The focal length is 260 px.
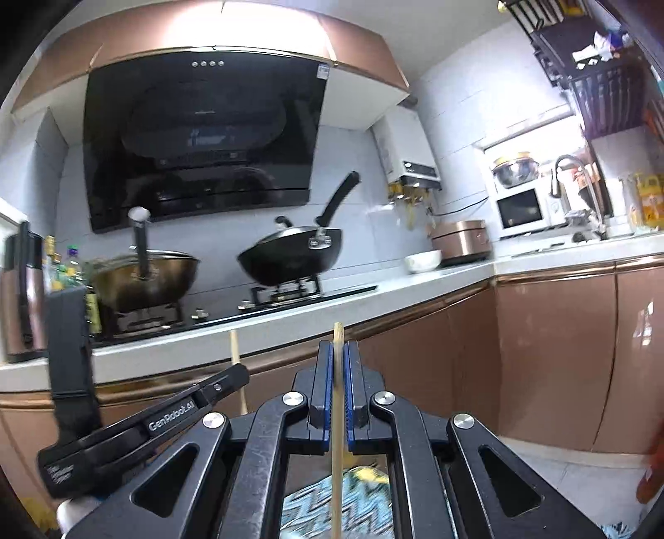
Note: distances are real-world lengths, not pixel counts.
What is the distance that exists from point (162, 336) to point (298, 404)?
40.1cm

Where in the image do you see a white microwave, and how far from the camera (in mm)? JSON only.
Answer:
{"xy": [523, 212], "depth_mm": 1016}

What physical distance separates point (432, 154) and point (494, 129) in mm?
434

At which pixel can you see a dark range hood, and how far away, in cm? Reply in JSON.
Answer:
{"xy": [199, 141], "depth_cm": 59.4}

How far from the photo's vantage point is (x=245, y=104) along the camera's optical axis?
622 millimetres

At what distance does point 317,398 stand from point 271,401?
1.6 cm

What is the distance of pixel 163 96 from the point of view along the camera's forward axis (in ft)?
1.552

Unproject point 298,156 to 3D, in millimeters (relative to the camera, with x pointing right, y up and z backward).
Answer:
(-148, 477, -875)

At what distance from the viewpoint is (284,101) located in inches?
27.53

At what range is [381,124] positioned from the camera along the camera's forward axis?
1225 mm

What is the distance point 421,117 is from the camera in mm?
1434

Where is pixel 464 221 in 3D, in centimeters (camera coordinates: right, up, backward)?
(61.9, 29.9, -111.7)

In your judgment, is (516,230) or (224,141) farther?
(516,230)

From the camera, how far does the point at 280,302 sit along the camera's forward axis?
66.1 centimetres

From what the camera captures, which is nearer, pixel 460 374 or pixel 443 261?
pixel 460 374

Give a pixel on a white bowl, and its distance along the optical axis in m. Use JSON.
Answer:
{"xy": [423, 261], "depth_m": 1.128}

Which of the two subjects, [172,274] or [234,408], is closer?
[234,408]

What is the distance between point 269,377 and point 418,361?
33.8cm

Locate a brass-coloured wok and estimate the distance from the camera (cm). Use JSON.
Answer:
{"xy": [145, 278], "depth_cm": 42.8}

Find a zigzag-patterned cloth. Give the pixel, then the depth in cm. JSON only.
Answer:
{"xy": [325, 500], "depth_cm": 33.2}

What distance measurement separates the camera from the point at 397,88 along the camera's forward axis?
89.7 centimetres

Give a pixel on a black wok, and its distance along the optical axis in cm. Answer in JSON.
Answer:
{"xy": [291, 257], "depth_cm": 62.6}

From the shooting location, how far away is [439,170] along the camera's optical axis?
1425mm
